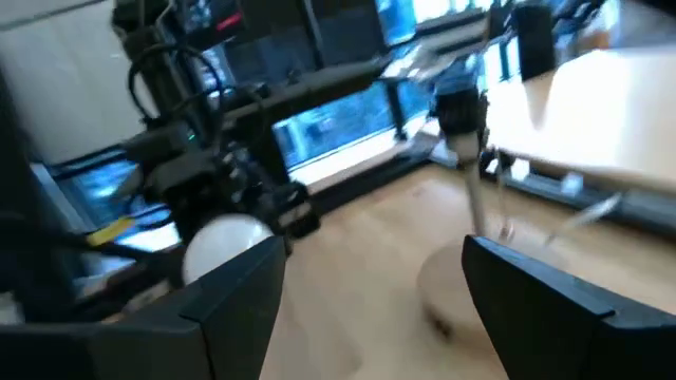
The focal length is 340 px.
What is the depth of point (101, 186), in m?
2.593
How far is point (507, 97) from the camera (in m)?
1.027
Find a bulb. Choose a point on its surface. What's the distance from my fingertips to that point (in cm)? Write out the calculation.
Where the fingertips would meet: at (377, 248), depth ≈ 10.9 cm
Bulb: at (225, 245), depth ≈ 21.5 cm
Forward = object depth − fingertip depth = 21.5 − 10.9 = 10.6 cm
Right of the fingertips ≈ -8.5 cm
Down from the fingertips ≈ 1.6 cm
Straight-line distance = √(forward² + right² + down²) = √(10.6² + (-8.5)² + 1.6²) = 13.7 cm
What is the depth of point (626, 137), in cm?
58.7
